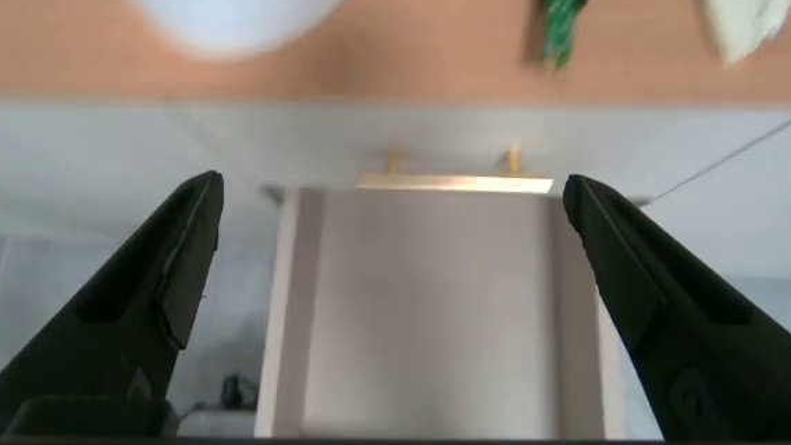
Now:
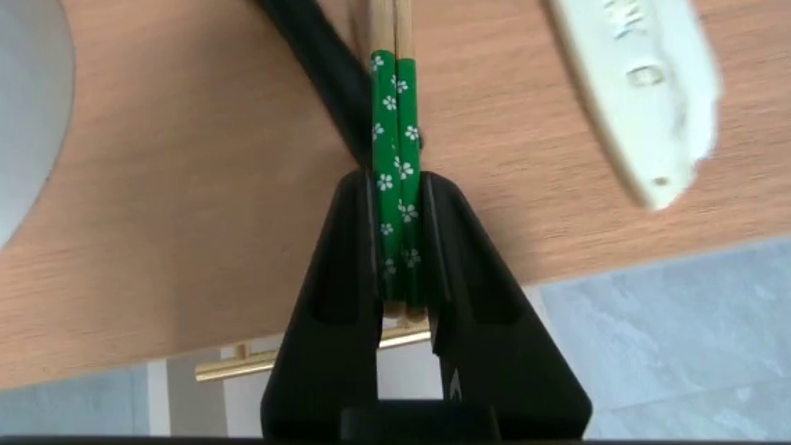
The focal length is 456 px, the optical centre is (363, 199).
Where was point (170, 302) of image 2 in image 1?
[405, 75]
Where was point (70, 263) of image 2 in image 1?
[346, 43]
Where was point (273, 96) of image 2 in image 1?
out of view
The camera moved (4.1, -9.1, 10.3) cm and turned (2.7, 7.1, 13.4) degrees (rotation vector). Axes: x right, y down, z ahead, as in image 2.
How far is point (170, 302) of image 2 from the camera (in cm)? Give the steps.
Same point in image 1: (405, 75)
Lens distortion: small
Without the rotation = (405, 75) rotated by (-2.7, -7.1, -13.4) degrees = (322, 98)
Disparity in y = 98 - 302 = -204 px
Pixels from centre = 98 - 199 = -101 px
Depth = (focal length × move down - pixels from centre × move ahead) / disparity = (456 × (-9.1) - (-101) × 10.3) / (-204) = (-4149.6 - (-1040.3)) / (-204) = -3109.3 / (-204) = 15.2 cm
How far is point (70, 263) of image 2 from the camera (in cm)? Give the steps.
Same point in image 1: (346, 43)
Lens distortion: small
Without the rotation = (346, 43) rotated by (-2.7, -7.1, -13.4) degrees = (256, 79)
Disparity in x = 256 - 70 = 186 px
Pixels from centre = 256 - 363 = -107 px
Depth = (focal length × move right - pixels from centre × move ahead) / disparity = (456 × 4.1 - (-107) × 10.3) / 186 = (1869.6 - (-1102.1)) / 186 = 2971.7 / 186 = 16.0 cm
